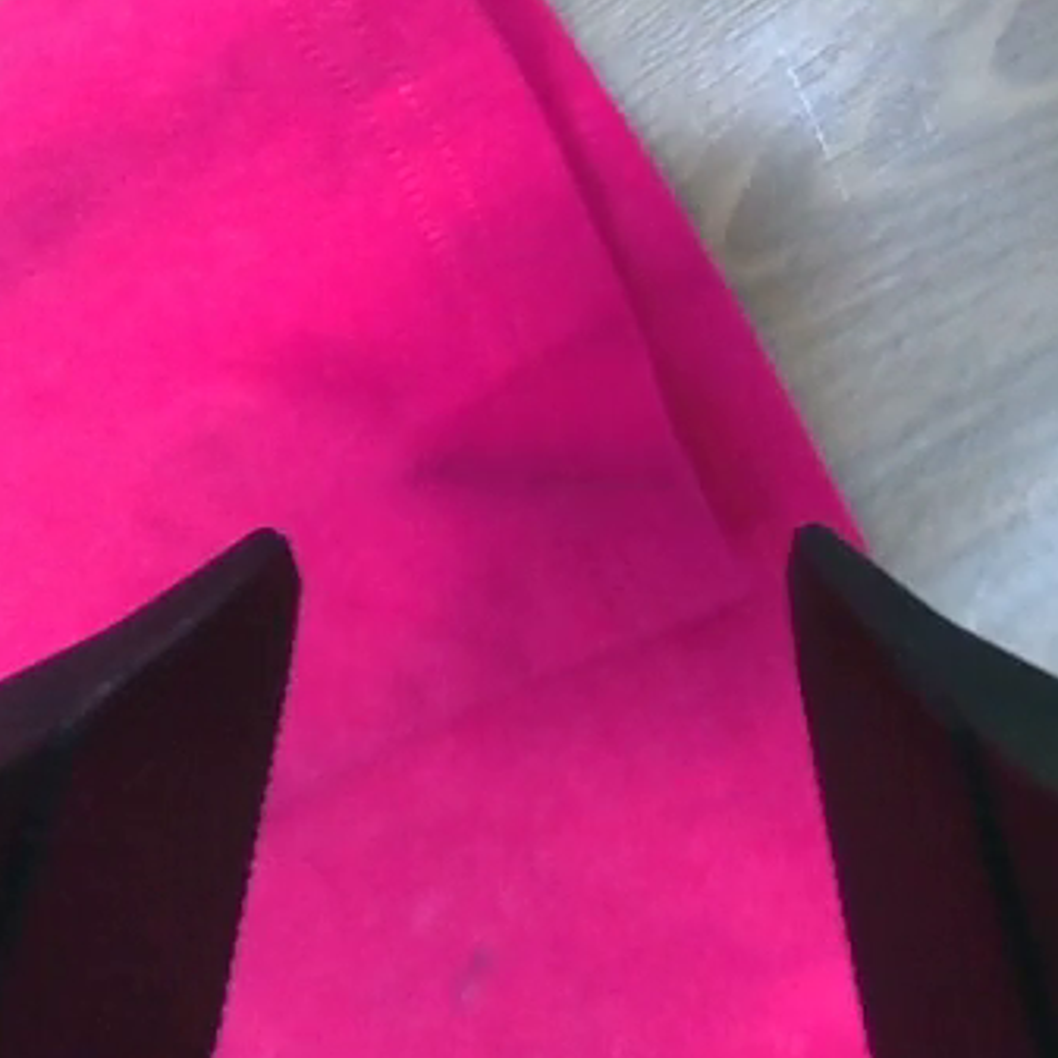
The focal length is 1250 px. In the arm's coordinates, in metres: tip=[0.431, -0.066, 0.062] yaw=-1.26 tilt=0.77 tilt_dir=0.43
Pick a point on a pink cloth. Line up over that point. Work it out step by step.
Pink cloth: at (265, 218)
Going straight down, the gripper lands at: (578, 496)
Offset right in the picture ≈ -0.046 m
Offset up in the picture ≈ 0.042 m
Picture right, in the arm's axes = (cos(yaw), sin(yaw)) = (cos(-1.26), sin(-1.26)) = (0.306, -0.952)
Picture up, in the arm's axes = (-sin(yaw), cos(yaw)) = (0.952, 0.306)
Move = offset right × picture right + offset up × picture up = -0.046 × (0.306, -0.952) + 0.042 × (0.952, 0.306) = (0.026, 0.057) m
Target = tip + move = (0.431, -0.066) + (0.026, 0.057) = (0.457, -0.009) m
Distance to move = √(0.026² + 0.057²) = 0.063 m
Lined up before the move (within 0.02 m)? 0.063 ≥ 0.02, so no
